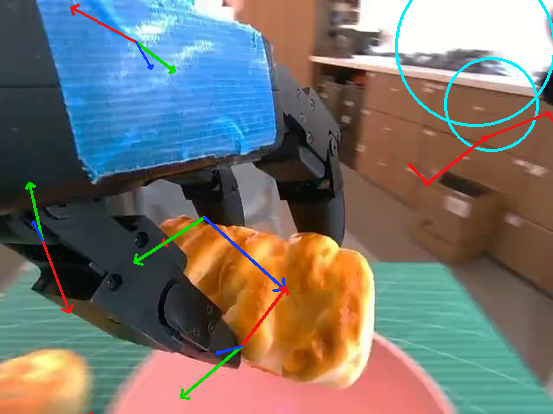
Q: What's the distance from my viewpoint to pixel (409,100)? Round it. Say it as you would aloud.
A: two hundred twenty-five centimetres
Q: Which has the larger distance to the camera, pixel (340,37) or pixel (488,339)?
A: pixel (340,37)
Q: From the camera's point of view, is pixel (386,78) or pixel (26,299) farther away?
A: pixel (386,78)
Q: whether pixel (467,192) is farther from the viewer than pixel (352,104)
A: no
